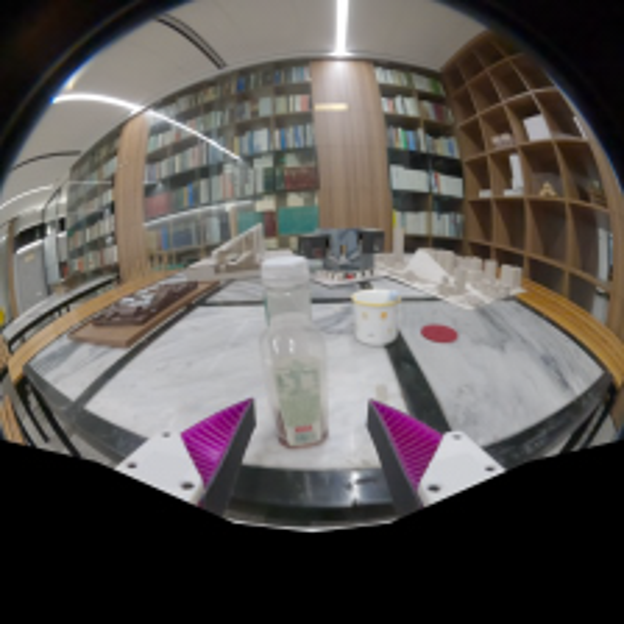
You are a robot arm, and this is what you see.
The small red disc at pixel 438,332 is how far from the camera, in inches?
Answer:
About 19.4 inches.
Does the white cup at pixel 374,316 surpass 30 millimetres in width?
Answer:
Yes.
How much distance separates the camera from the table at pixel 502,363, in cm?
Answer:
Roughly 34.8 centimetres from the viewpoint.
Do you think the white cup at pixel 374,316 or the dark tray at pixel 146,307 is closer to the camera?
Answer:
Should be the white cup.
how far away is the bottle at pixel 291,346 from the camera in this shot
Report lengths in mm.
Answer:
Looks like 204 millimetres.
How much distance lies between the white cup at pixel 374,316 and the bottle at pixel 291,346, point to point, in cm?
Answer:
Just about 26.9 centimetres.
